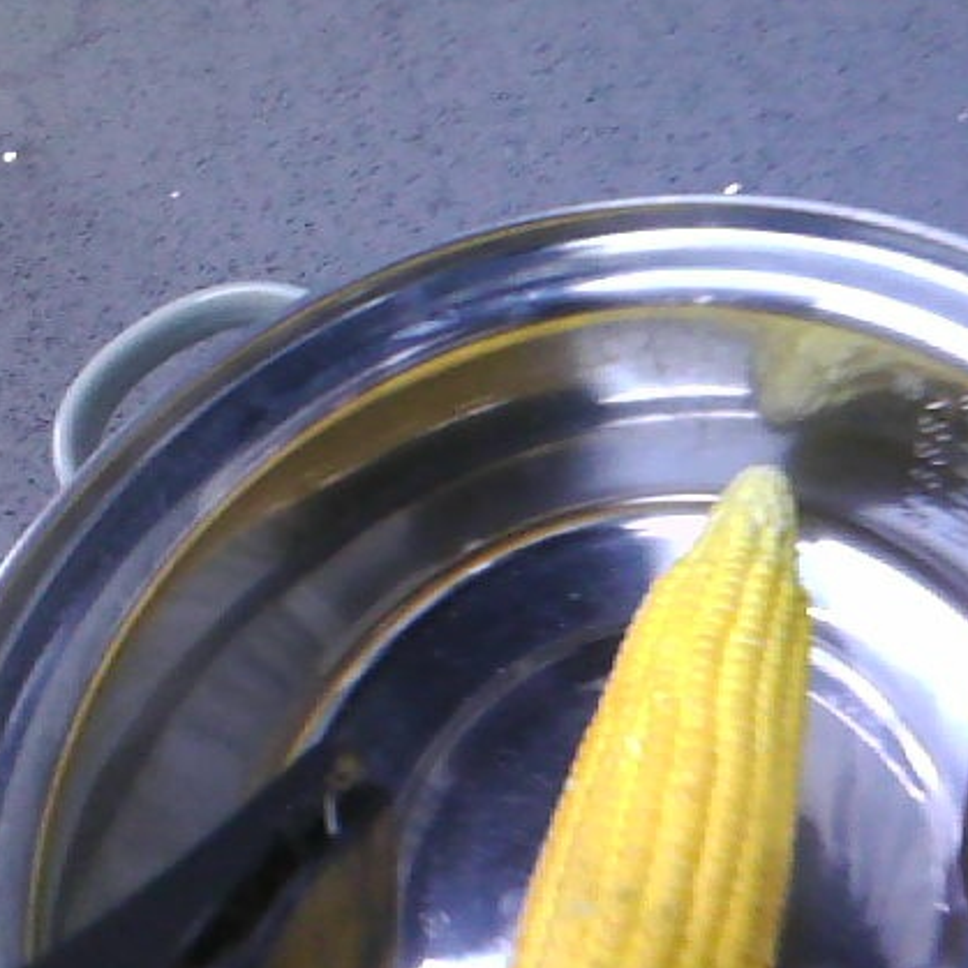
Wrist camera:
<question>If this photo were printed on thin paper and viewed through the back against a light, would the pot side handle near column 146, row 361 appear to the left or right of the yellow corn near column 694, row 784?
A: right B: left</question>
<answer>A</answer>
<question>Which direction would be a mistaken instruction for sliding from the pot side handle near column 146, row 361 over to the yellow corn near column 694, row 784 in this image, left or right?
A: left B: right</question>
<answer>A</answer>
